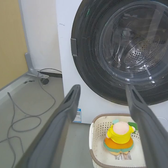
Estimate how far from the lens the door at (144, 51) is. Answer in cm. 43.4 cm
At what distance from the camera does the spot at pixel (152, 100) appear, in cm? 45.1 cm
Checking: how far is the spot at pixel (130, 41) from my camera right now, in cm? 42.9 cm
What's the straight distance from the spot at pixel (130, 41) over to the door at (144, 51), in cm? 7.4 cm
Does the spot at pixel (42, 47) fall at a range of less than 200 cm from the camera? yes
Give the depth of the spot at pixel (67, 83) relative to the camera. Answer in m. 0.555 m
